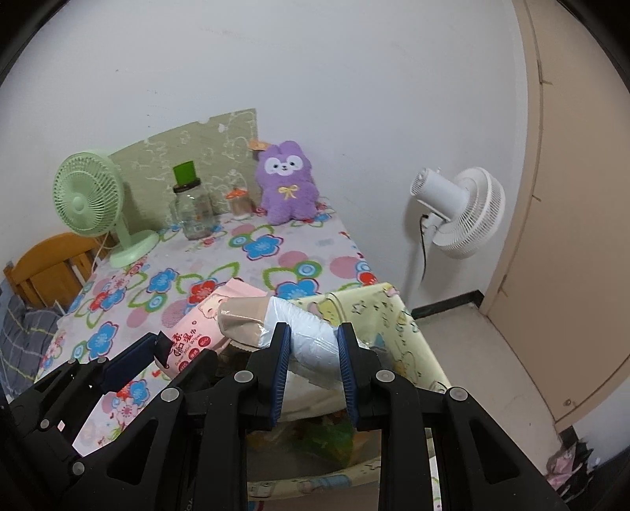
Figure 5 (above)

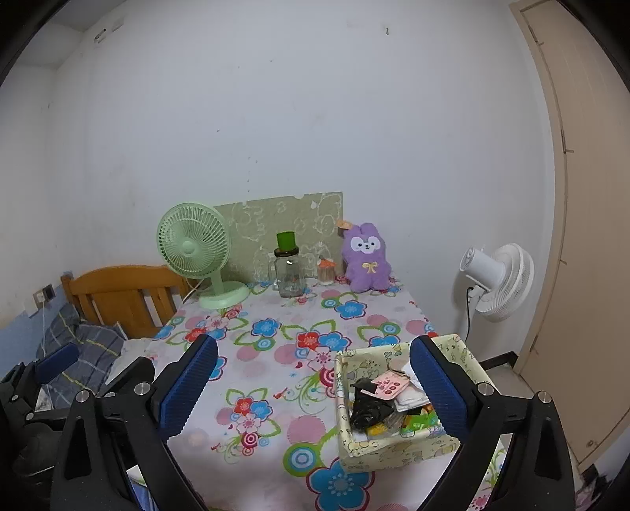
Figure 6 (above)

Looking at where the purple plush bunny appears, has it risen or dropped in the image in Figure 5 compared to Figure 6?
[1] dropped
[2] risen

[2]

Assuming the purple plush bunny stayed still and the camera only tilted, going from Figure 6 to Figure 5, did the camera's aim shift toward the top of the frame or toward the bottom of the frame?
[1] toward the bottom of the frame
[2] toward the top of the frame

[1]

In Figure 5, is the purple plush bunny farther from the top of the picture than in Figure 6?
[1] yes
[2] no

[2]

